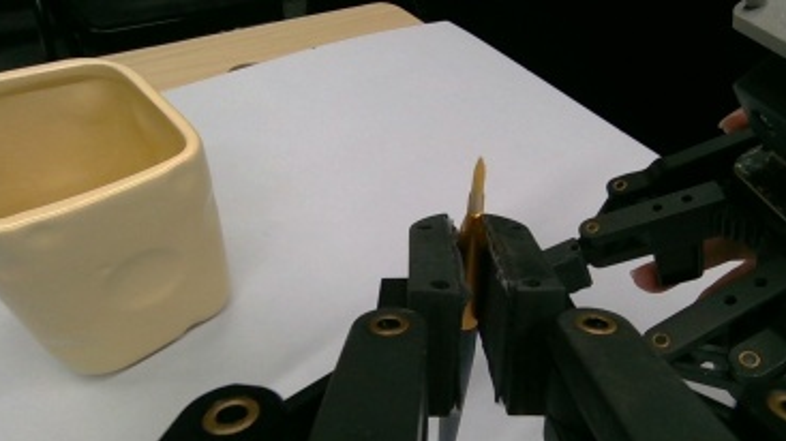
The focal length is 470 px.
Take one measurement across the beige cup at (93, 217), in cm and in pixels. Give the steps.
True size ≈ 13.7 cm
Edges: (62, 61), (124, 367)
Size in the image = √((124 - 62)² + (367 - 61)²) = 312 px
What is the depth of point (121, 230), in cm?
16.8
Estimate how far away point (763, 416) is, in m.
0.06
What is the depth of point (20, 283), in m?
0.16
